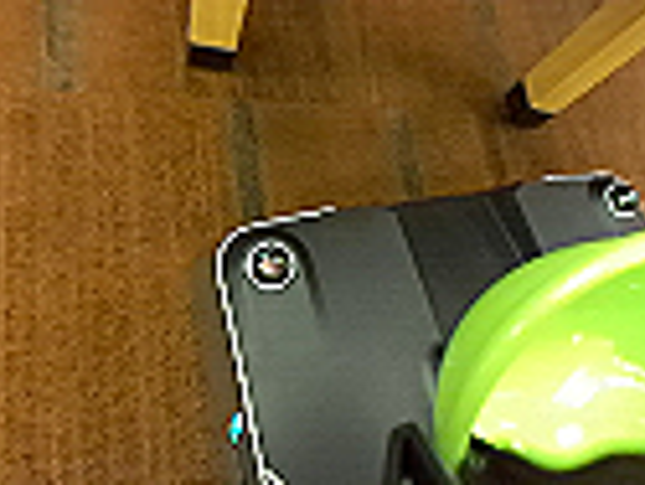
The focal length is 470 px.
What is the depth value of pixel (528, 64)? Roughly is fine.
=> 45 inches or so.
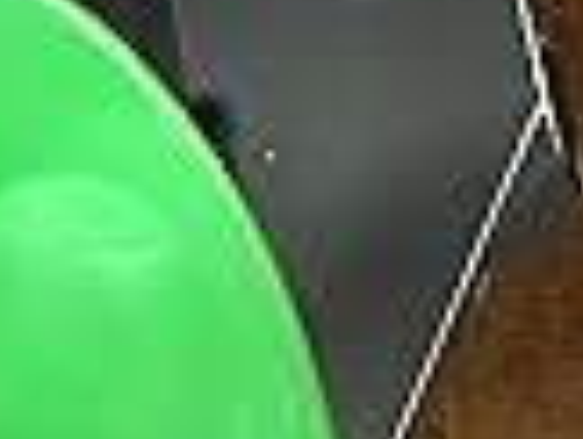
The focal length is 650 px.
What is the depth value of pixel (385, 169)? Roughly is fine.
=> 18 inches or so.
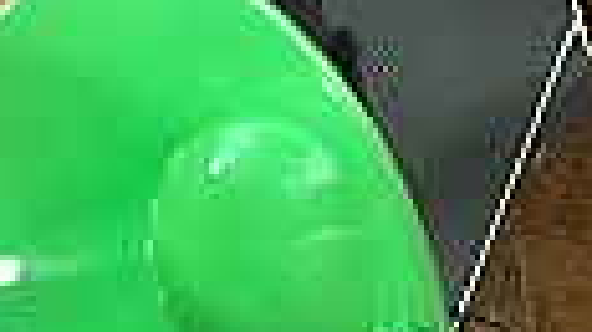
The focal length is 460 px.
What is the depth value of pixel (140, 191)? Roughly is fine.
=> 7 inches or so.
